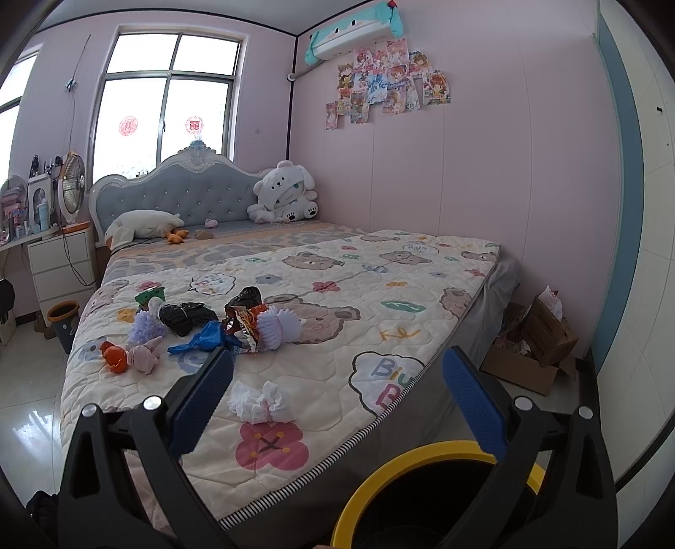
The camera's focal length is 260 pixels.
Input: Work out how far point <487, 131> is from the camera's viewpoint. I need it in m.
Output: 1.24
Input: What is the depth value of point <543, 341>? I need it in m.
Output: 0.97
Input: Based on this photo, what's the distance between point <267, 241> and point <487, 131>? I need it in m.
Output: 1.54
Input: With point <226, 461> as zero, what's the depth of point <267, 241>? I need it in m.
Output: 1.30
Input: Estimate, in the real 3D scene, the distance from point <259, 205> to point <474, 136>. I need it in m.
Output: 1.91
